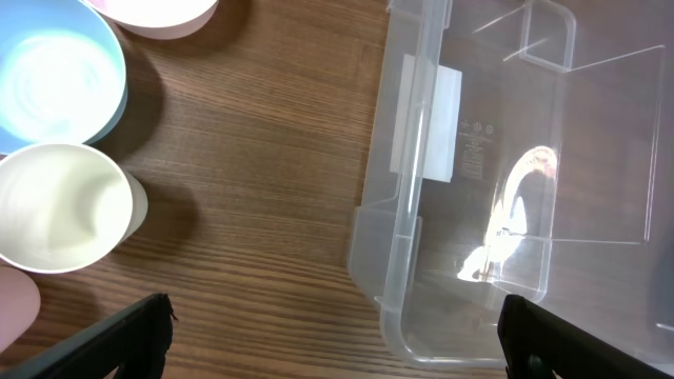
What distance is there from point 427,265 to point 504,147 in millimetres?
160

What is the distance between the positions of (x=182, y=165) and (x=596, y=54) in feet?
1.48

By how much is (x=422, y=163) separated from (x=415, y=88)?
49mm

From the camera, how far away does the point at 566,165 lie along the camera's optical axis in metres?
0.40

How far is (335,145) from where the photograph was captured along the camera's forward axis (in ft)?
1.08

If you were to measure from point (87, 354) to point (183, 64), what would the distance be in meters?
0.28

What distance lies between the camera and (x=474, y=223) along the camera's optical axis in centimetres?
36.7

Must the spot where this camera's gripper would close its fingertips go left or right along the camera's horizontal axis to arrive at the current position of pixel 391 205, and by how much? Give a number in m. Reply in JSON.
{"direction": "right", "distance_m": 0.035}

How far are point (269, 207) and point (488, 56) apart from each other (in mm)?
291

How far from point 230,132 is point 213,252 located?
10.7cm

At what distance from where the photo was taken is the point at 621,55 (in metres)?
0.35

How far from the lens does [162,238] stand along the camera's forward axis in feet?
0.94

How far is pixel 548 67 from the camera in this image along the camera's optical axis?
0.40 m

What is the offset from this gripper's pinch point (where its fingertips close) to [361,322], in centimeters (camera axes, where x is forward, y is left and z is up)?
(23.5, -2.4, -9.4)

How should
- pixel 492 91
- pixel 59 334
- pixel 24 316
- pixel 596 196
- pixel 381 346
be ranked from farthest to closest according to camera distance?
pixel 596 196
pixel 492 91
pixel 381 346
pixel 59 334
pixel 24 316

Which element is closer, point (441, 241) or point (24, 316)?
point (24, 316)

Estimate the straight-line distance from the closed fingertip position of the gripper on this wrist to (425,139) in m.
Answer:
0.14

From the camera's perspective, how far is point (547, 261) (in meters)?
0.39

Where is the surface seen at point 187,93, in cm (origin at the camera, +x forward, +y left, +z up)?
(29.6, 13.0, 8.5)

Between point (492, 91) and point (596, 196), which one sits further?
point (596, 196)

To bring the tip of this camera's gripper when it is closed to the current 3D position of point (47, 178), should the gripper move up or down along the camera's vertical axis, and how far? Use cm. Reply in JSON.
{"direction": "up", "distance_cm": 4.2}

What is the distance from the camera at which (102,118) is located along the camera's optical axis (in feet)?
0.90

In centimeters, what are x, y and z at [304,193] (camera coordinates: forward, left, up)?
(32.0, 3.1, -0.2)

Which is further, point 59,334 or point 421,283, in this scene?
point 421,283

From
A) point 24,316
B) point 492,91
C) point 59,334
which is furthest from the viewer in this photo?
point 492,91

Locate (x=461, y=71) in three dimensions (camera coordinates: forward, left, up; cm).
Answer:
(36.9, -13.4, 13.0)

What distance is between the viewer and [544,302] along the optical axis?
0.39 metres
